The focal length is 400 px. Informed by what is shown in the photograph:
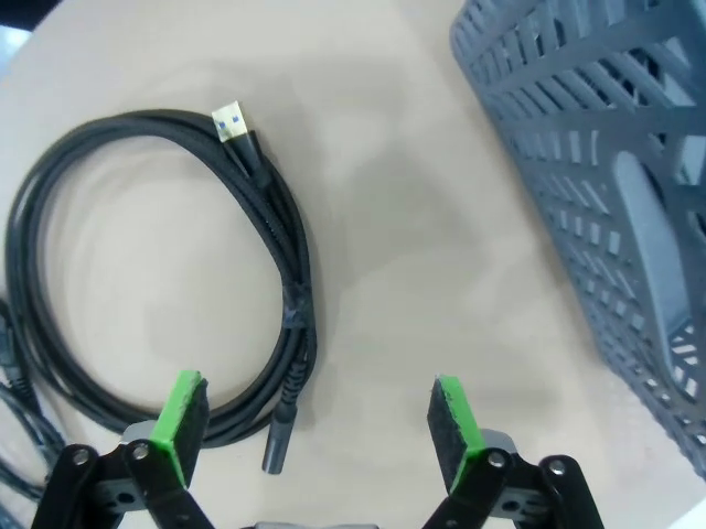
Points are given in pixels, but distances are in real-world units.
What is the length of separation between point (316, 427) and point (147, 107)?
0.168m

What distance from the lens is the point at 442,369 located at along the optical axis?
18.2 centimetres

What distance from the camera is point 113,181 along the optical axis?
153mm

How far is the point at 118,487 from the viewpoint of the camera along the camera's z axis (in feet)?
0.254

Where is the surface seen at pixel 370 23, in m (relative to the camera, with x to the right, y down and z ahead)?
(0.007, -0.099, 0.139)

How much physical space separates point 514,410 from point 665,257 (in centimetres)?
13.7

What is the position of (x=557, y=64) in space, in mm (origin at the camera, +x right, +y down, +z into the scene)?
(49, -50, 78)

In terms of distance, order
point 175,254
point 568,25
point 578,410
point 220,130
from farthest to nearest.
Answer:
1. point 578,410
2. point 175,254
3. point 220,130
4. point 568,25

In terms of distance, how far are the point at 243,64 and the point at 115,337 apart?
14.2 centimetres

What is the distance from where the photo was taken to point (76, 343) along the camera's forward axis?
17.6cm

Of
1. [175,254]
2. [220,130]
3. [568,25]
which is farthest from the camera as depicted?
[175,254]

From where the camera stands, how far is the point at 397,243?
0.164 m

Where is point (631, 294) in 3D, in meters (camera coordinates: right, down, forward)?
(0.091, 0.007, 0.109)

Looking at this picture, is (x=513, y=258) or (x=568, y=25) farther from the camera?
(x=513, y=258)

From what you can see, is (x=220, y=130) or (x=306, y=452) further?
(x=306, y=452)

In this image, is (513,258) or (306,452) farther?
(306,452)

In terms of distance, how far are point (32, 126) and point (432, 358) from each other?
0.227 meters

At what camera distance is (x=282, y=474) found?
199 mm

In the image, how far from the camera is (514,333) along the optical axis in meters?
0.178

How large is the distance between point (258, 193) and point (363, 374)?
0.094m

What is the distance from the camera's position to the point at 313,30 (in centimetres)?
13.9

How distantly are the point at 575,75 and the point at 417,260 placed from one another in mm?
104

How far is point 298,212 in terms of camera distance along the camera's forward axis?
0.155 meters
